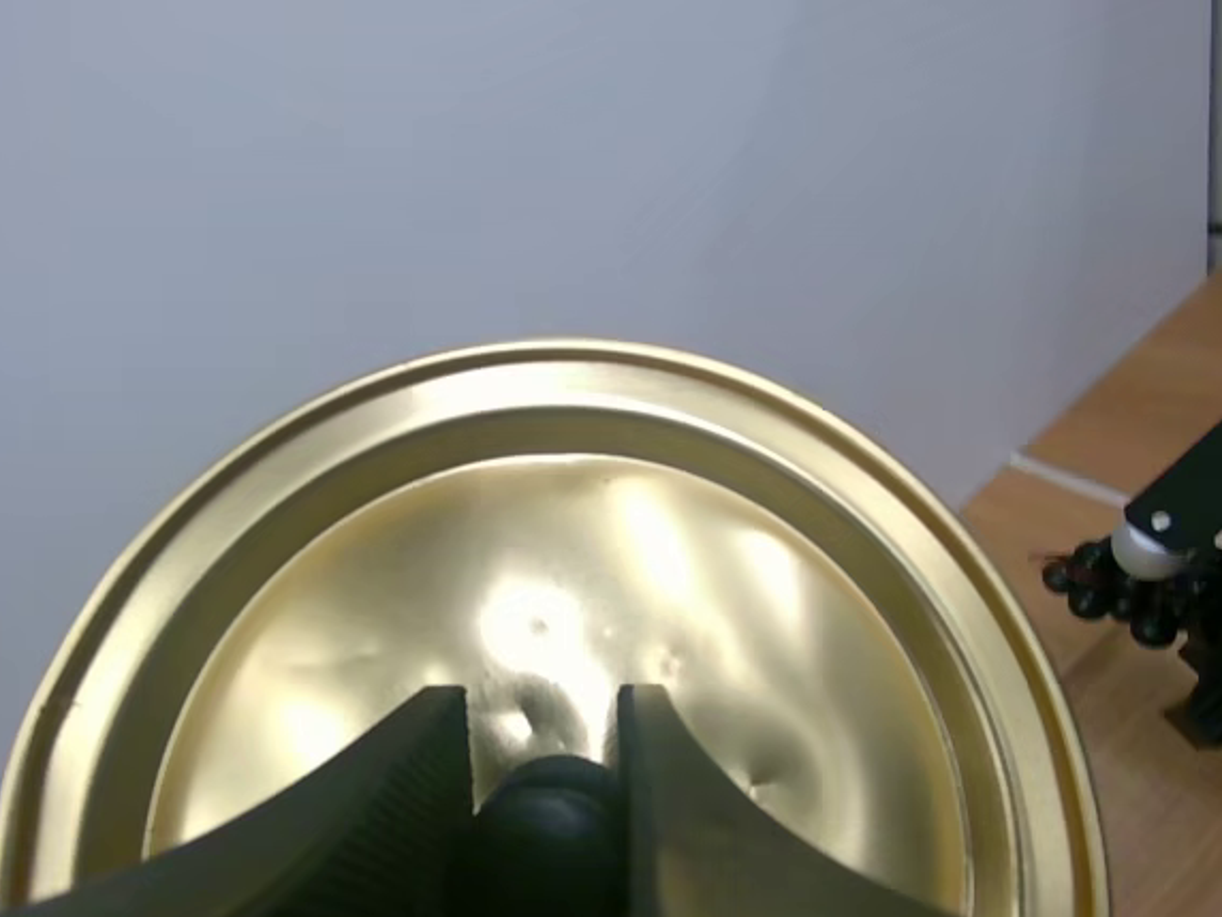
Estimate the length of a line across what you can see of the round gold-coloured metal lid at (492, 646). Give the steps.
Actual size ~ 15.7 cm
Endpoints: (88, 603), (1065, 708)
Size in the image = sqrt((1065 - 88)**2 + (708 - 603)**2) = 983 px
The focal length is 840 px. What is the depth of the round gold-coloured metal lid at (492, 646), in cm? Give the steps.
Distance from the camera = focal length * actual size / size in the image = 840 * 15.7 / 983 = 13.4 cm
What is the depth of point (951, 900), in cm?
13.2
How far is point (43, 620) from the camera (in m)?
0.330
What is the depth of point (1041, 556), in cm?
58.7
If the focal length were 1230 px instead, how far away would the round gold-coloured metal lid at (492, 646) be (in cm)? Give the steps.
Distance from the camera = focal length * actual size / size in the image = 1230 * 15.7 / 983 = 19.6 cm
